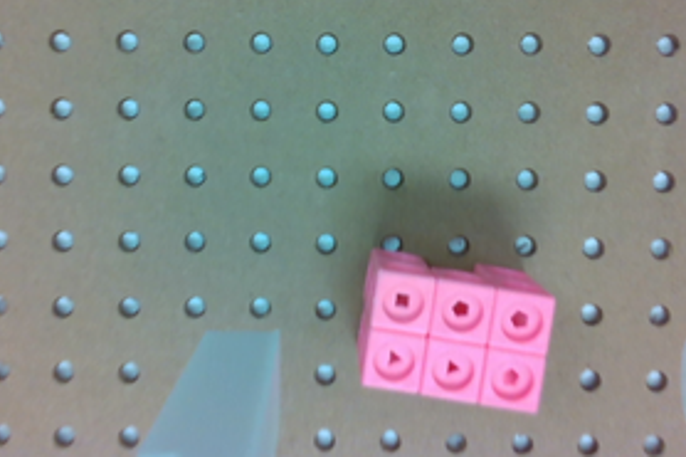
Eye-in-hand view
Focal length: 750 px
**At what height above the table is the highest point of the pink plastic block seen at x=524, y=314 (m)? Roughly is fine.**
0.04 m

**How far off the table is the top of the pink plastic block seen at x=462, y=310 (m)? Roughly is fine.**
0.04 m

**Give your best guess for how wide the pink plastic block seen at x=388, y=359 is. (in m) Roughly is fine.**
0.02 m

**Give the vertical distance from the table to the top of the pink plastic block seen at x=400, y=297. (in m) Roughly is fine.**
0.04 m

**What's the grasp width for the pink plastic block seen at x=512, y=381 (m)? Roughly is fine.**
0.02 m

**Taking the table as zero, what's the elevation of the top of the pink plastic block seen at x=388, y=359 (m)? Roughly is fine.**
0.04 m

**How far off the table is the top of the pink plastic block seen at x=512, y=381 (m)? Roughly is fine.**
0.04 m

